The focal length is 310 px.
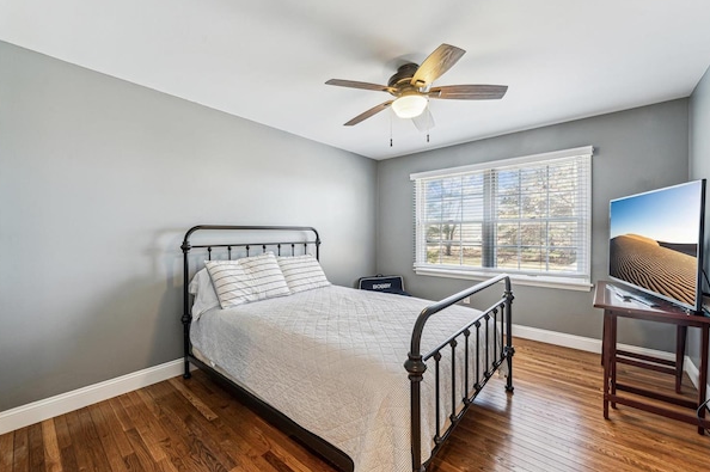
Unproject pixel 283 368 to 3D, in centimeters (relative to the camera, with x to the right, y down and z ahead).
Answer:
(-41, 75, 175)

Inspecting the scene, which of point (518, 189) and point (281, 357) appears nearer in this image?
point (281, 357)

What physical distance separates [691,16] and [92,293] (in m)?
4.11

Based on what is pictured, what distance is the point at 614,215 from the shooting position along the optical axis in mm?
2738

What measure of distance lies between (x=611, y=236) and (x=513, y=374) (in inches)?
59.4

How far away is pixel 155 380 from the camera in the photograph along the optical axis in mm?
2517

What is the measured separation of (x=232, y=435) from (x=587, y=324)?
3430 millimetres

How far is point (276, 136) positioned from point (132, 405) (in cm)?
277

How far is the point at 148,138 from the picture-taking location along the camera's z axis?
8.09ft

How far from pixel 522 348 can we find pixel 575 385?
2.59 feet

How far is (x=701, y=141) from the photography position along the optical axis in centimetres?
247

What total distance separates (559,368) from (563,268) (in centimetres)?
111

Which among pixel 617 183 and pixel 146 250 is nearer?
pixel 146 250

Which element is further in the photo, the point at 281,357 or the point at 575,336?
the point at 575,336

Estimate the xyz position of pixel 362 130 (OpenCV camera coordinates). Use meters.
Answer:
(0.08, -1.21, 3.52)

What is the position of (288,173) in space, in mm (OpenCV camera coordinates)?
(-791, -738, 3596)

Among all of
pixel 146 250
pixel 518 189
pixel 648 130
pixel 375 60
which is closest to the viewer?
pixel 375 60

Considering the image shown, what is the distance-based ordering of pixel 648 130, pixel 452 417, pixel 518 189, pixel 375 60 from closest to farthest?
pixel 452 417
pixel 375 60
pixel 648 130
pixel 518 189

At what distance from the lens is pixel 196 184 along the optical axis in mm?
2762

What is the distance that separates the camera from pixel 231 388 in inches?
84.4

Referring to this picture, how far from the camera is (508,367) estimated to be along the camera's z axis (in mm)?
2433

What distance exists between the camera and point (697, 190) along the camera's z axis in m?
1.84

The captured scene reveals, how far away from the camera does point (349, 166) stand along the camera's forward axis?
14.6 ft
